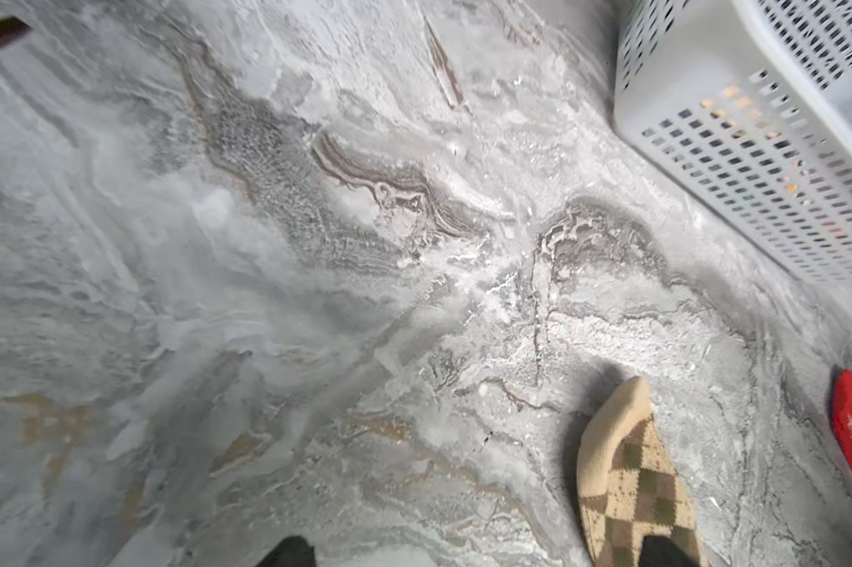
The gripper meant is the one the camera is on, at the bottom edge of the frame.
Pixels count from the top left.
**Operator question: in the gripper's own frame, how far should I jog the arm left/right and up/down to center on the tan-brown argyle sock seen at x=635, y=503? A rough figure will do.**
You'd move 8 centimetres right and 8 centimetres down.

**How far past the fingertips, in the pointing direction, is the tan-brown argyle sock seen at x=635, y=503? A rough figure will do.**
9 centimetres forward.

